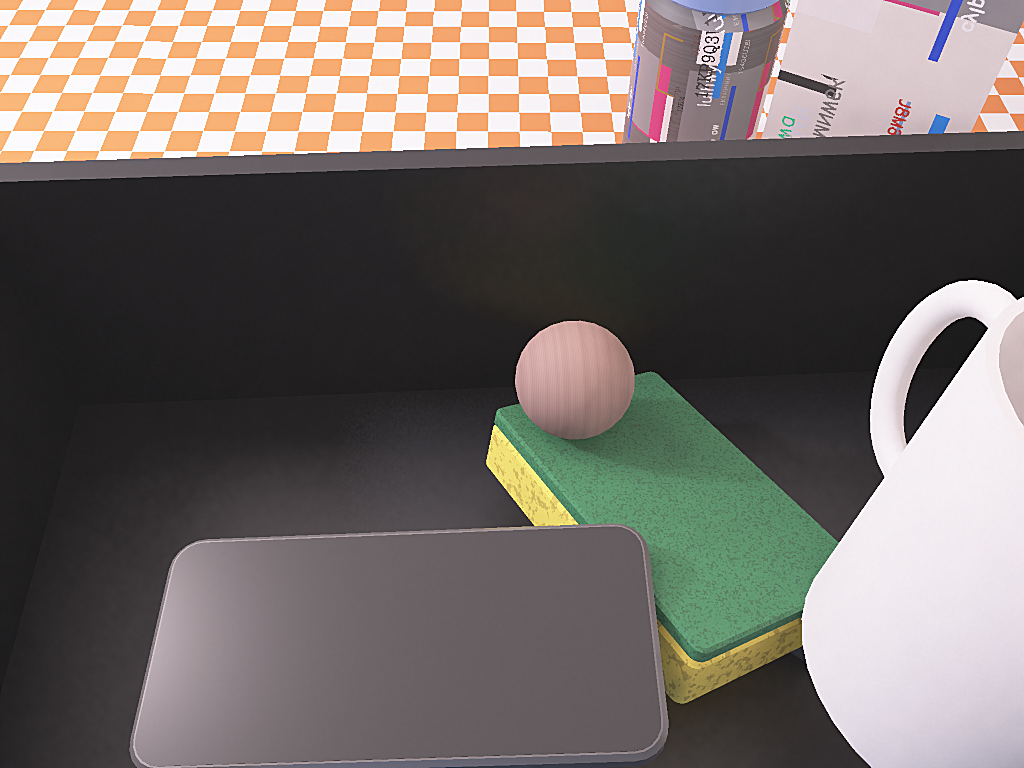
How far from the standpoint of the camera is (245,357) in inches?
14.63

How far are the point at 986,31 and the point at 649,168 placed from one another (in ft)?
0.375

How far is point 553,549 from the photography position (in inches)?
10.87

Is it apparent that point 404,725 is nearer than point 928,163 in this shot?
Yes

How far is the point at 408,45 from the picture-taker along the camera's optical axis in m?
0.558

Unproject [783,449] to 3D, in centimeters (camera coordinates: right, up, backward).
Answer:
(10.9, -2.6, -37.9)

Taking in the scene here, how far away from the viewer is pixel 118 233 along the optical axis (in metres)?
0.317

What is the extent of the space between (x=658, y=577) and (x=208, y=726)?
0.430 ft

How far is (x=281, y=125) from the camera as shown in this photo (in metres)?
0.510

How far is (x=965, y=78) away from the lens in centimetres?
31.4

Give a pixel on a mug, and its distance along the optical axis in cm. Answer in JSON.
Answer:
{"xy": [934, 559], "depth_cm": 21.1}

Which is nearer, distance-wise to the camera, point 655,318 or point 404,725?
point 404,725

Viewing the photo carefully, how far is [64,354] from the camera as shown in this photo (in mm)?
363

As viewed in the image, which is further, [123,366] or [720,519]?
[123,366]

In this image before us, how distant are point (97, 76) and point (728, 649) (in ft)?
1.551

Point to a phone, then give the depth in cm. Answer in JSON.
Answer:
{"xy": [407, 652], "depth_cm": 25.9}

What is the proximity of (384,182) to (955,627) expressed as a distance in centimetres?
20.9

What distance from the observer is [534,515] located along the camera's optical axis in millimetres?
319

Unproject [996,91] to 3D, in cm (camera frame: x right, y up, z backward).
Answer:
(27.5, 16.6, -53.5)
